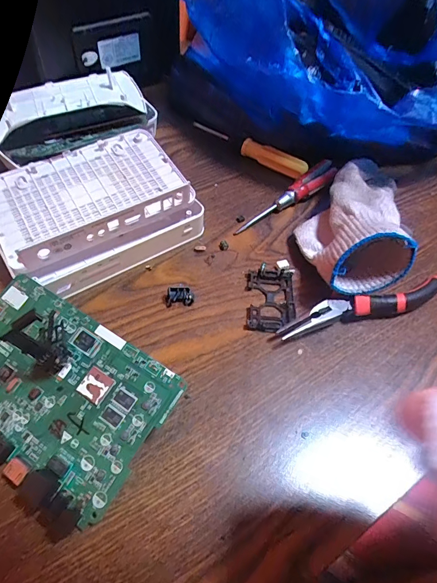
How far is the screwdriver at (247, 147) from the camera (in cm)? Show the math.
Edge pixels: (192, 124), (306, 172)
Real size across the view ≈ 14.8 cm
Size in pixels = √((306 - 192)² + (172 - 124)²) = 124 px
Focal length ≈ 360 px
Distance from the camera = focal length · real size / size in pixels = 360 · 14.8 / 124 = 43.0 cm
